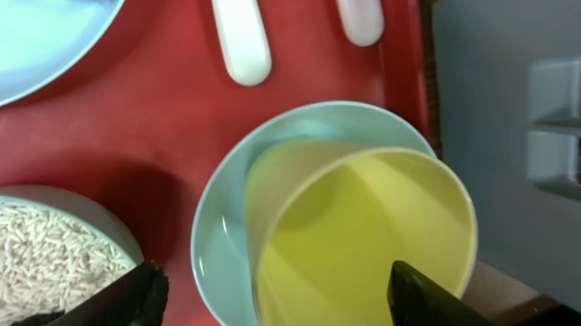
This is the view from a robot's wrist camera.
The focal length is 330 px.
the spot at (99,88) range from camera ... 15 centimetres
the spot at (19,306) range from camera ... 14 centimetres
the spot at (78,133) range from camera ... 15 centimetres
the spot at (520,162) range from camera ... 16 centimetres
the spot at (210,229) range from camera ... 15 centimetres
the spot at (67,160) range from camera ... 15 centimetres
